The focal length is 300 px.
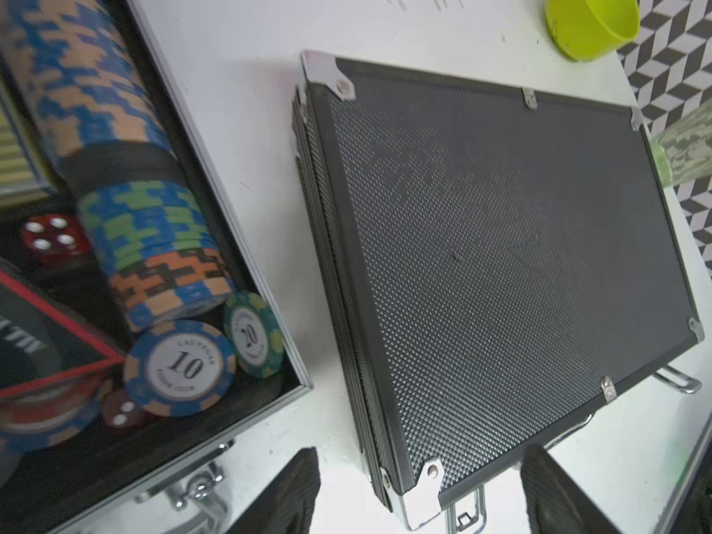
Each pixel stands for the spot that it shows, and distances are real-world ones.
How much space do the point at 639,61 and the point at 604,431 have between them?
49.5 cm

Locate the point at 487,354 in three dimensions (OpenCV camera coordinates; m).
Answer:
(0.069, 0.042, 0.147)

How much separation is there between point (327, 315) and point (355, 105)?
110 mm

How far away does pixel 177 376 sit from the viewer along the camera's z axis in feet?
0.414

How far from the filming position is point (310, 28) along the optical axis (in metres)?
0.230

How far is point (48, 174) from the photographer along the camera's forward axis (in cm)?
12.6

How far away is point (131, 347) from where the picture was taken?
0.439 feet

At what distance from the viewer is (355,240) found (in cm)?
13.5

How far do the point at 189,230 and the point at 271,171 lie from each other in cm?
8.0

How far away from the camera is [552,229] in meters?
0.179

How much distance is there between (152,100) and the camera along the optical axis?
0.140 m

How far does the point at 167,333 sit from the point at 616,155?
0.318 m

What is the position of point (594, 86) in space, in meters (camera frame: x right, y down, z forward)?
(0.325, -0.231, 0.375)

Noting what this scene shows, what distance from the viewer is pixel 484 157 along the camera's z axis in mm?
171

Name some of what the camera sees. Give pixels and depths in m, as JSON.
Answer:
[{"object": "shut case", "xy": [507, 259], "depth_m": 0.163}]

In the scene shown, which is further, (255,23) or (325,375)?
(255,23)

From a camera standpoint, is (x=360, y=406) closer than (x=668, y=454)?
Yes

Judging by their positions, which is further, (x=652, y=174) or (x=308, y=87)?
(x=652, y=174)
